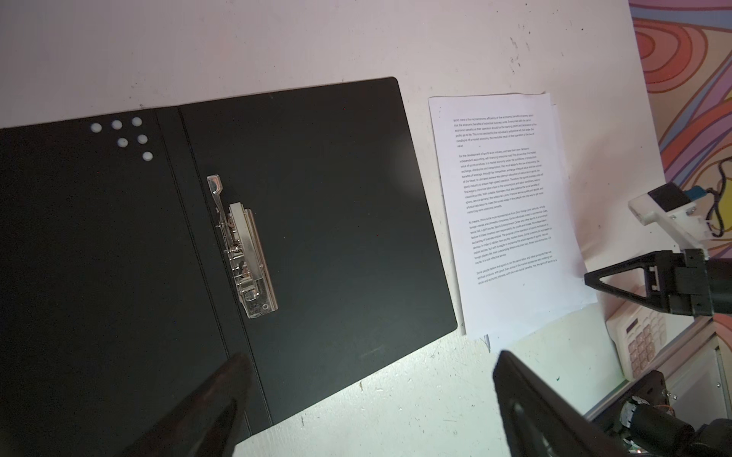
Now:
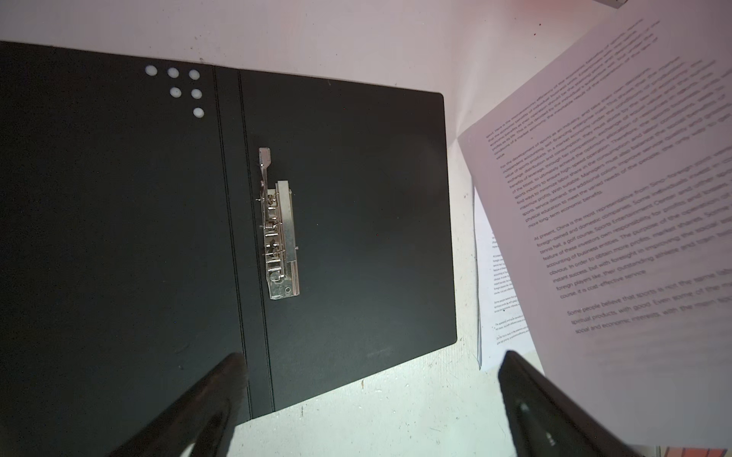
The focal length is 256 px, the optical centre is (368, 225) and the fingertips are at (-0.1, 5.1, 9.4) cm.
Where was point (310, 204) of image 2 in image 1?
[272, 220]
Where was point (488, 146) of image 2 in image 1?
[453, 131]
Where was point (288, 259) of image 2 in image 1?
[256, 278]
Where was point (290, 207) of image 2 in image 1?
[249, 227]
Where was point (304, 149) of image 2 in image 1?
[257, 167]
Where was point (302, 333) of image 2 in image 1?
[288, 346]
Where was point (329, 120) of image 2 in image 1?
[278, 133]
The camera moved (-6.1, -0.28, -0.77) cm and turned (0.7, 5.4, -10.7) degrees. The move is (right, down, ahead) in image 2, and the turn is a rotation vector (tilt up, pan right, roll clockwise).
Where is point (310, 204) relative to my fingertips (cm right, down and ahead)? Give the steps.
Match in image 1: (272, 220)
Lens distortion: small
Without the rotation = (272, 220) rotated by (-0.7, -5.4, 10.7) degrees = (246, 202)
Shift in x = 246 − 310 = -64 px
Pixels from centre = 246 − 368 = -122 px
Depth = (focal length × move right − pixels from centre × move ahead) / shift = (256 × (-6.1) − (-122) × (-0.77)) / (-64) = (-1561.6 − 93.94) / (-64) = -1655.54 / (-64) = 25.9 cm
Right of the camera ≈ -5.9 cm
Down from the camera ≈ -1.9 cm
From the fingertips = (right, down, depth) − fingertips = (-5.9, -1.9, 25.9) − (-0.1, 5.1, 9.4) = (-5.8, -7.0, 16.5) cm
Between the fingers? no
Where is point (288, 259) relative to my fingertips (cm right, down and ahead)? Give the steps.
Match in image 1: (256, 278)
Lens distortion: small
Without the rotation = (256, 278) rotated by (-0.7, -5.4, 10.7) degrees = (217, 259)
Shift in x = 217 − 288 = -71 px
Pixels from centre = 217 − 368 = -151 px
Depth = (focal length × move right − pixels from centre × move ahead) / shift = (256 × (-6.1) − (-151) × (-0.77)) / (-71) = (-1561.6 − 116.27) / (-71) = -1677.87 / (-71) = 23.6 cm
Right of the camera = (x − centre x) × depth / focal length = (288 − 368) × 23.6 / 256 = -7.4 cm
Down from the camera = (y − centre y) × depth / focal length = (259 − 225) × 23.6 / 256 = 3.1 cm
From the fingertips = (right, down, depth) − fingertips = (-7.4, 3.1, 23.6) − (-0.1, 5.1, 9.4) = (-7.3, -2.0, 14.2) cm
Between the fingers? no
